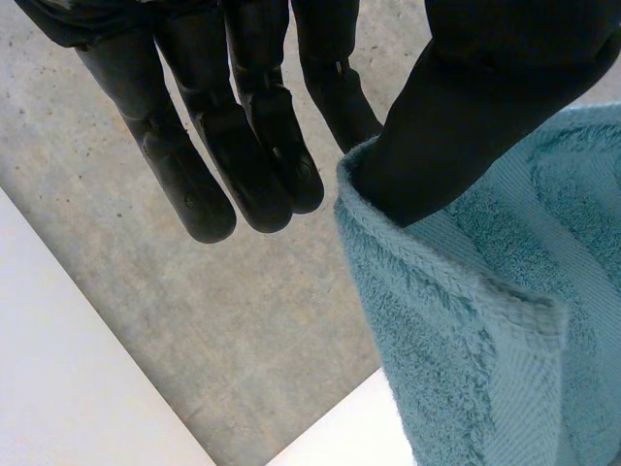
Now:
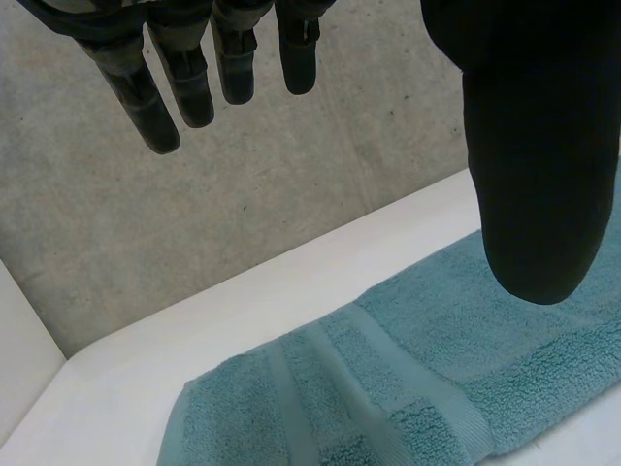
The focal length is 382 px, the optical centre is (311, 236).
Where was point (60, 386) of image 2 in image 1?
out of view
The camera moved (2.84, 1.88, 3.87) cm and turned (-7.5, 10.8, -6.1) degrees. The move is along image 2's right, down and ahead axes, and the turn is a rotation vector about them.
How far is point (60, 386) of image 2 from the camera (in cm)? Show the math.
Match in image 1: out of view, so can't triangulate
Depth by eye ≈ 52.4 cm
